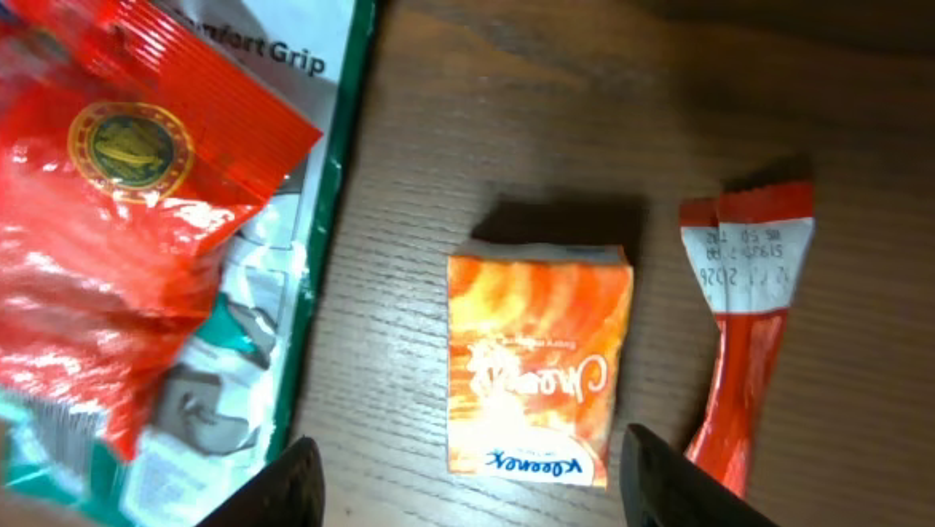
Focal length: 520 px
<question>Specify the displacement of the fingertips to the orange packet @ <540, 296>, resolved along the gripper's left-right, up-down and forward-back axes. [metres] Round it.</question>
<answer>right 0.02 / up 0.01 / forward 0.06</answer>
